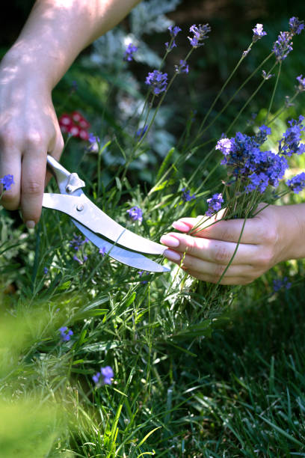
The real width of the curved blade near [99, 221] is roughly 0.017 metres.
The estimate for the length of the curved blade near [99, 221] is 0.111 metres.
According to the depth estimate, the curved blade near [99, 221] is 0.549 metres from the camera.
